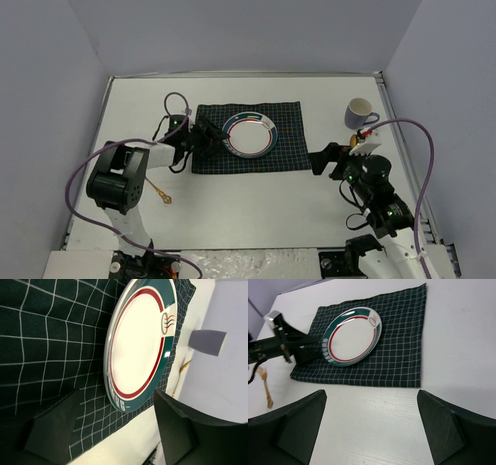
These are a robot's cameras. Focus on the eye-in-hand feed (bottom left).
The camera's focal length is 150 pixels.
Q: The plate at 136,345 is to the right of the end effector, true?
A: Yep
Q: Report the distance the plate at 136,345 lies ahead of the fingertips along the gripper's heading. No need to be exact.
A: Roughly 9cm
